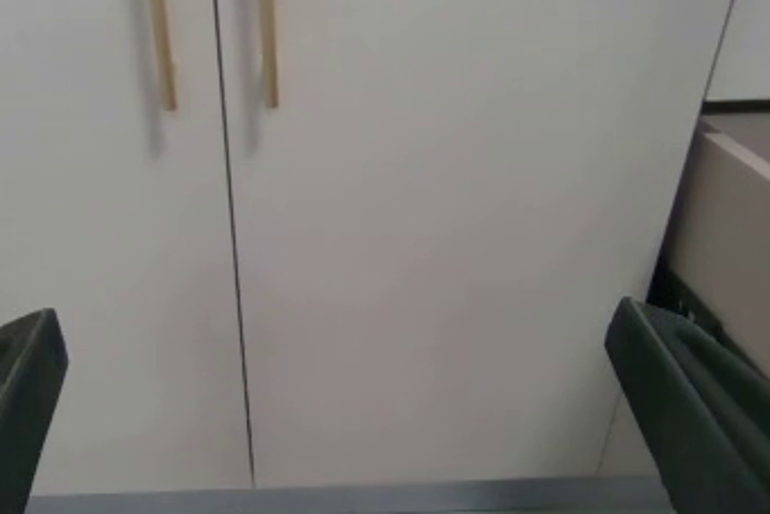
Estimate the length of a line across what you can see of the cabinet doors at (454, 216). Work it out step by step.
Real span: about 40.6 cm
Edges: (236, 216), (664, 216)
Span in pixels = 664 - 236 = 428 px
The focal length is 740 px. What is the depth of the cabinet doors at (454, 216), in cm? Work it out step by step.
Distance from the camera = focal length * real span / span in pixels = 740 * 40.6 / 428 = 70.2 cm
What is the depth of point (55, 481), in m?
0.89
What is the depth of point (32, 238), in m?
0.69
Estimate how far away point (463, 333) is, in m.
0.78
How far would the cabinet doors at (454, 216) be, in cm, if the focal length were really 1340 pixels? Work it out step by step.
Distance from the camera = focal length * real span / span in pixels = 1340 * 40.6 / 428 = 127.1 cm
